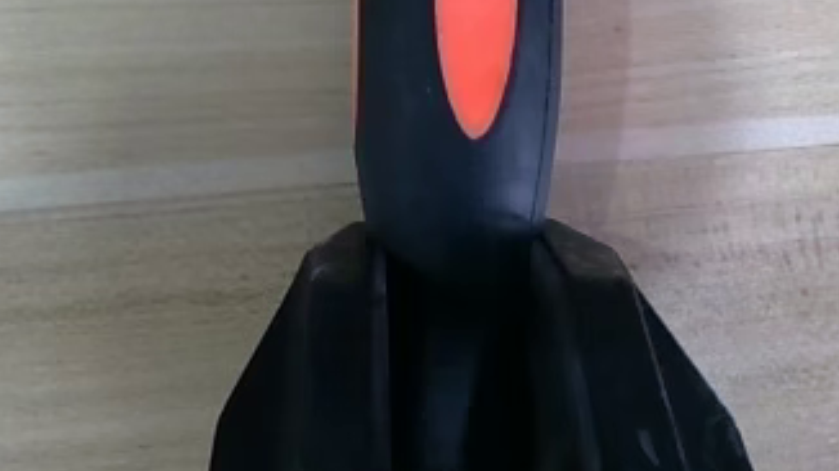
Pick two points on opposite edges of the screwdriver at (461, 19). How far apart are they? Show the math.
True size ≈ 2.2 cm
Endpoints: (356, 19), (559, 19)
Apparent size = 559 − 356 = 203 px
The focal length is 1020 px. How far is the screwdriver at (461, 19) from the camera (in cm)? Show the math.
Distance = focal length × true size ÷ apparent size = 1020 × 2.2 ÷ 203 = 11.1 cm
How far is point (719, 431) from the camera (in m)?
0.08
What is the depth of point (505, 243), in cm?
10.6
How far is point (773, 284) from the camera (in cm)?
13.1
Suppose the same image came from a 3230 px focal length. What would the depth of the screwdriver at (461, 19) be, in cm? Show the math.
Distance = focal length × true size ÷ apparent size = 3230 × 2.2 ÷ 203 = 35.0 cm
